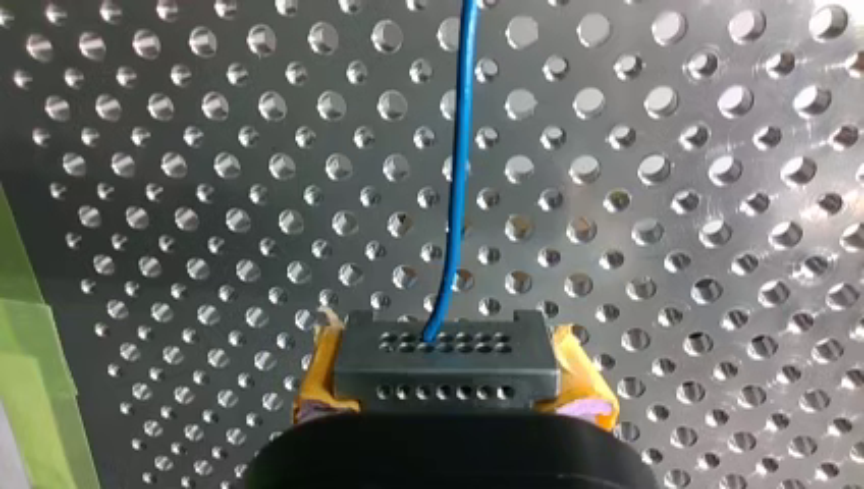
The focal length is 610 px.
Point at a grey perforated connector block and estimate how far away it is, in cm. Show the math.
Position in the image: (488, 367)
Opposite edges: (337, 361), (555, 361)
Size in the image = 555 - 337 = 218 px
Actual size: about 3.9 cm
Distance = focal length * actual size / size in the image = 610 * 3.9 / 218 = 10.9 cm
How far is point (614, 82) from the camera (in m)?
0.178
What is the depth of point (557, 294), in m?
0.211
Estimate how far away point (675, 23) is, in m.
0.169
